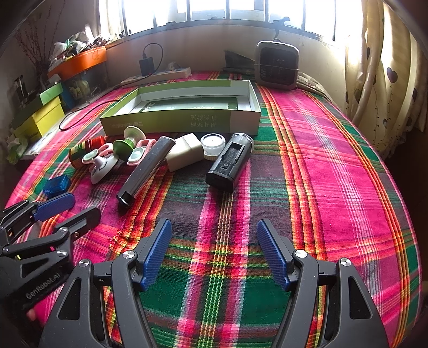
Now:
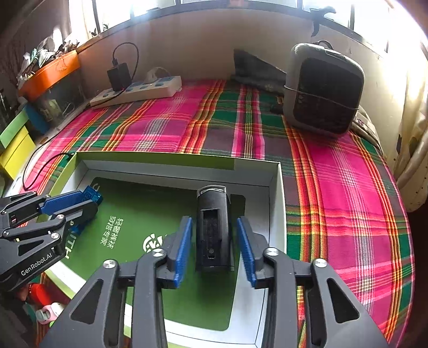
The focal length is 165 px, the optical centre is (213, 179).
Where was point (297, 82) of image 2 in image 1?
[259, 60]
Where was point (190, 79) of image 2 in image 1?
[196, 70]
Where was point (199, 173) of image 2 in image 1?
[214, 89]
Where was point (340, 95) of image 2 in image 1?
[284, 63]
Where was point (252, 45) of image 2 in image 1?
[236, 48]
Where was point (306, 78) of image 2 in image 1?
[263, 57]
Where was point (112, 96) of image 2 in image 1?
[141, 78]
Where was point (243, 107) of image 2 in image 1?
hidden
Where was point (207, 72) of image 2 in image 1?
[207, 66]
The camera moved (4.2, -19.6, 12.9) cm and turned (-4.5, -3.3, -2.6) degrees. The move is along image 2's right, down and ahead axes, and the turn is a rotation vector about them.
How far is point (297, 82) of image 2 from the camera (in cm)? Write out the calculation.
Match in image 1: (259, 60)
Lens distortion: too large to triangulate
Depth by eye: about 16.6 cm
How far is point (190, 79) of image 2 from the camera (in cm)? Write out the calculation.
Match in image 1: (196, 70)
Lens distortion: too large to triangulate
Depth by eye: about 36.7 cm
